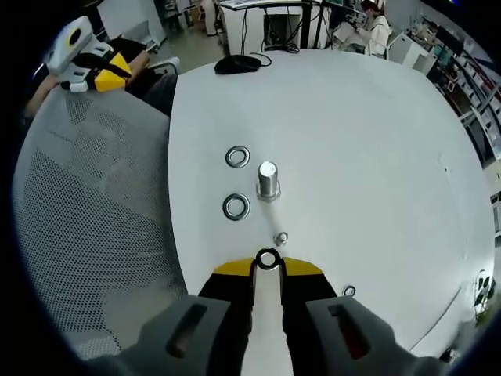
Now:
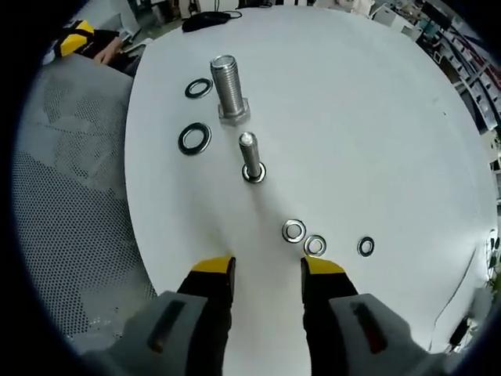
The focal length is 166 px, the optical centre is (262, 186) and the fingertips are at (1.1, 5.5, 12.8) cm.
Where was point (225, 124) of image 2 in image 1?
[261, 200]
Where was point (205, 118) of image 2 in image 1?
[244, 191]
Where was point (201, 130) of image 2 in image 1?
[241, 201]
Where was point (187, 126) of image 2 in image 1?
[229, 195]
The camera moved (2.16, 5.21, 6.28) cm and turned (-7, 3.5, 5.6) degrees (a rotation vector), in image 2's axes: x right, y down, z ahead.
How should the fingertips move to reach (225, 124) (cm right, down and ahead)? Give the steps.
Match in image 1: (261, 200)
Lens distortion: too large to triangulate
Depth by eye ≈ 15.0 cm
Right of the camera ≈ -3.6 cm
Down from the camera ≈ -6.0 cm
Offset = (right, down, depth) − fingertips = (-3.6, -6.0, 15.0) − (1.1, 5.5, 12.8) = (-4.7, -11.5, 2.2) cm
Between the fingers? no
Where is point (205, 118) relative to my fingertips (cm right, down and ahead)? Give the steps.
Match in image 1: (244, 191)
Lens distortion: too large to triangulate
Depth by eye ≈ 15.4 cm
Right of the camera ≈ -5.9 cm
Down from the camera ≈ -7.0 cm
Offset = (right, down, depth) − fingertips = (-5.9, -7.0, 15.4) − (1.1, 5.5, 12.8) = (-7.0, -12.5, 2.6) cm
Between the fingers? no
